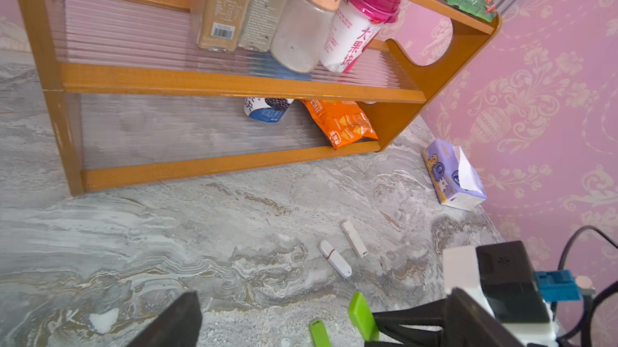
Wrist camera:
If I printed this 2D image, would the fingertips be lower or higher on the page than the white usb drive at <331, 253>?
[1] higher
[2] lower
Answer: 2
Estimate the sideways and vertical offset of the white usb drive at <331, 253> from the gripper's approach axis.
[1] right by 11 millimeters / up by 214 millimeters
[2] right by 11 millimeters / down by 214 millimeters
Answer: 2
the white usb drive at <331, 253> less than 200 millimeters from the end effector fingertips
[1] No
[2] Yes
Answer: 1
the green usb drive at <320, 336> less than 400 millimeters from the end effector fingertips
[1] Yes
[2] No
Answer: 1
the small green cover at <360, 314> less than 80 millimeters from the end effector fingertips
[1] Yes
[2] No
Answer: 2
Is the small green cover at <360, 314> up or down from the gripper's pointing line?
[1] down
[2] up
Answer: 1
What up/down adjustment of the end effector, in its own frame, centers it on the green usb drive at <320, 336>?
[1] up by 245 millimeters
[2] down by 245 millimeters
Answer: 2
